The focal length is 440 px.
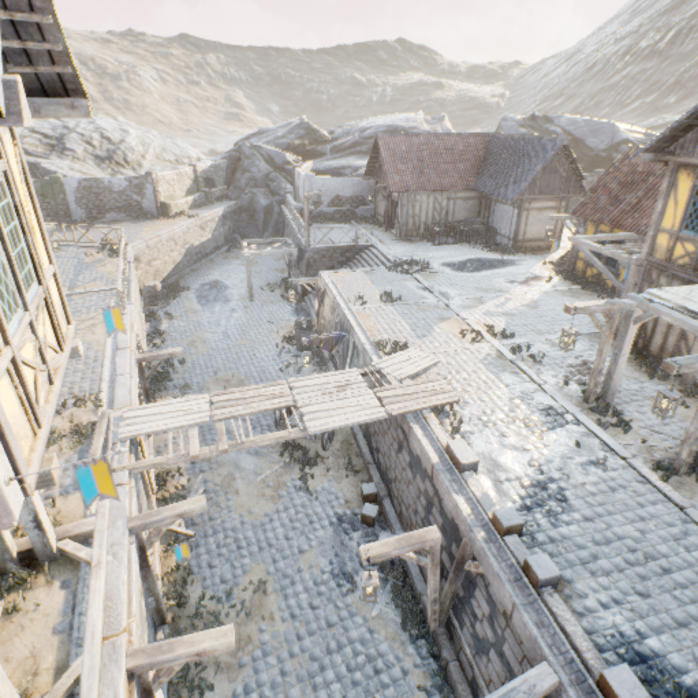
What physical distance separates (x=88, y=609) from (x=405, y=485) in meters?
7.37

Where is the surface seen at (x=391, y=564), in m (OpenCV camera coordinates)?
(1.08, 5.43, 11.44)

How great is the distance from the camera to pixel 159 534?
8.69m

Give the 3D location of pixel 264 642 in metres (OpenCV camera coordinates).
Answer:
(-1.83, 6.30, 9.84)

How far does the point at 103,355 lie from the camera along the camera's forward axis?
1407 centimetres

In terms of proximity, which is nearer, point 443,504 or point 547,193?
point 443,504

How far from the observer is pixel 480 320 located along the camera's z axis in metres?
16.6

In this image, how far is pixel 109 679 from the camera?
616 centimetres

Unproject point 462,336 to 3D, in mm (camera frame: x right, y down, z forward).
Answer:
(3983, -491, 15322)

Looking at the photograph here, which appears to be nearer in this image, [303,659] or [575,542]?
[575,542]

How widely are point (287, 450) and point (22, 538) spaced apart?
8.00 m

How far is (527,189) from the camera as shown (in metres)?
23.2

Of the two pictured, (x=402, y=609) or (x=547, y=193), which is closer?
(x=402, y=609)

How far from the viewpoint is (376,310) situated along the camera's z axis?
17.3 metres

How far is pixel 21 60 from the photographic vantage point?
5.24 meters

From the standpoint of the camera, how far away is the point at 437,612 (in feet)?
30.9

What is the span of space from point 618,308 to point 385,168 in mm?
18715

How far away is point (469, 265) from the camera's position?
22531 mm

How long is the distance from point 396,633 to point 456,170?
24.9 m

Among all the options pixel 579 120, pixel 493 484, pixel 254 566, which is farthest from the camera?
pixel 579 120

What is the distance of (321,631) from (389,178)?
22.9 metres

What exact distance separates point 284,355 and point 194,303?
8.89 metres

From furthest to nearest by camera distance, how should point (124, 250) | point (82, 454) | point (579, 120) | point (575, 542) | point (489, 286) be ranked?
point (579, 120), point (124, 250), point (489, 286), point (82, 454), point (575, 542)
